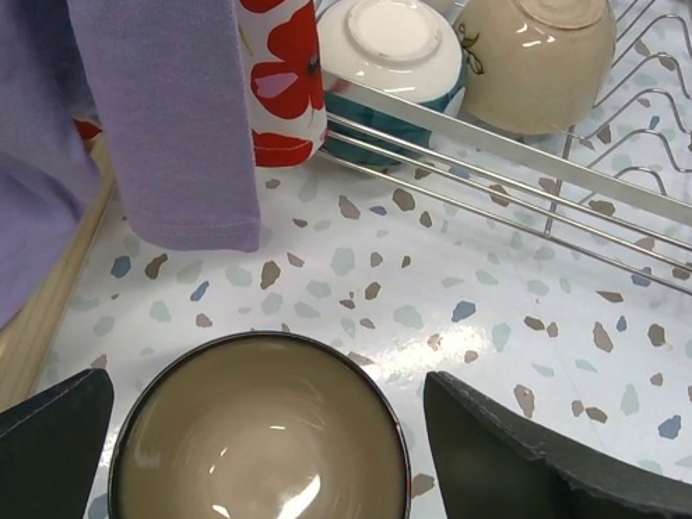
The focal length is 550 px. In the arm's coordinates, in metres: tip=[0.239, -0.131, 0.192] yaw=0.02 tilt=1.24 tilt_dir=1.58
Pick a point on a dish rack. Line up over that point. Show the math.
Dish rack: pixel (631, 188)
Spot straight below the gripper: (263, 445)
Offset right in the picture ≈ 0.178 m
Offset up in the picture ≈ 0.117 m
Picture right, in the arm's axes = (cos(yaw), sin(yaw)) = (cos(0.02), sin(0.02)) = (1.000, 0.020)
Picture up, in the arm's axes = (-sin(yaw), cos(yaw)) = (-0.020, 1.000)
Move = offset right × picture right + offset up × picture up = 0.178 × (1.000, 0.020) + 0.117 × (-0.020, 1.000) = (0.176, 0.121) m
New position = tip + move = (0.239, -0.131) + (0.176, 0.121) = (0.415, -0.010) m
Distance to move = √(0.176² + 0.121²) = 0.214 m
Already lined up (within 0.02 m)? 0.214 ≥ 0.02, so no
